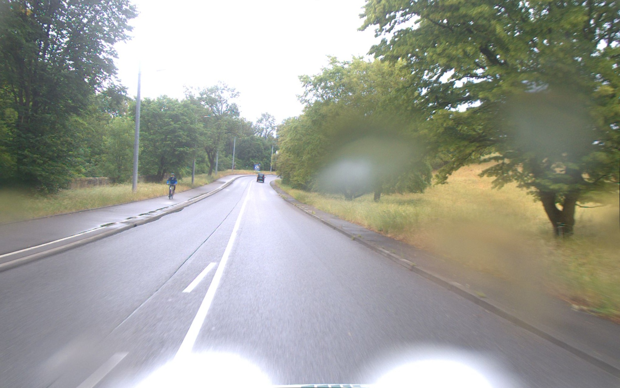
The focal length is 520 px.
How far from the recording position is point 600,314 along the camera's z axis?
21.8 feet

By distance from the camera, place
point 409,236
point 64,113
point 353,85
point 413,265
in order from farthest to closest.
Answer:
point 353,85 > point 64,113 > point 409,236 > point 413,265

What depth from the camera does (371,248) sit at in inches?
548

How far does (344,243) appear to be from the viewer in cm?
1526

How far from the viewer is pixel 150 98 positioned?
61.6 metres

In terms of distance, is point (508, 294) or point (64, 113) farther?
point (64, 113)

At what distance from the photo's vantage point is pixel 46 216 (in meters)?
18.5

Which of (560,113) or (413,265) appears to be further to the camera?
(560,113)

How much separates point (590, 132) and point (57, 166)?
22.7 metres

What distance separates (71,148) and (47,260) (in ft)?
56.5

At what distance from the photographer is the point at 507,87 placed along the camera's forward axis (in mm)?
12818

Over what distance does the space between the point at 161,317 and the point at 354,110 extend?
40.4 meters

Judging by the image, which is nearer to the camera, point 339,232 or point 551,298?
point 551,298

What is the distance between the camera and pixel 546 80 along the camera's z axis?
42.5 feet

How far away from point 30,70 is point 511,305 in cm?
2536

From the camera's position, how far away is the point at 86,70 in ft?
83.8

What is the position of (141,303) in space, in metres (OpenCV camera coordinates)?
(-2.34, 1.44, 7.02)

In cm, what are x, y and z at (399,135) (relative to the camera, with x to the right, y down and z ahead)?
(246, -153, 1509)

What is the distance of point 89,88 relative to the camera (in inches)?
1065

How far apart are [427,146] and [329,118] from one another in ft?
94.9

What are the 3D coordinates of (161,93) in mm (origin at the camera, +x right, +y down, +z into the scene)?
(-18820, -11408, 64115)

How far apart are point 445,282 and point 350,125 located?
36.6m

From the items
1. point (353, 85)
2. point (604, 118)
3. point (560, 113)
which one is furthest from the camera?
point (353, 85)
